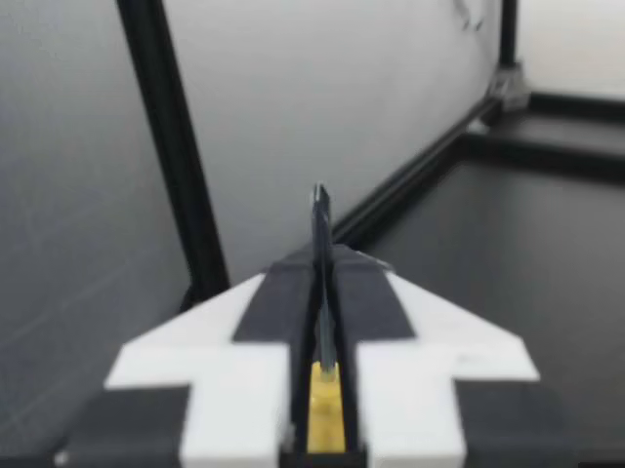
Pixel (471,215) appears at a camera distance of 59.4 centimeters.
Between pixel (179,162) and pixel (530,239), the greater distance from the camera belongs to pixel (530,239).
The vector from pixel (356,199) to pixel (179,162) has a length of 25.8 centimeters.
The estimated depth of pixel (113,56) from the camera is 35.4 centimeters.
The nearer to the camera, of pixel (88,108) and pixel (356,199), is pixel (88,108).
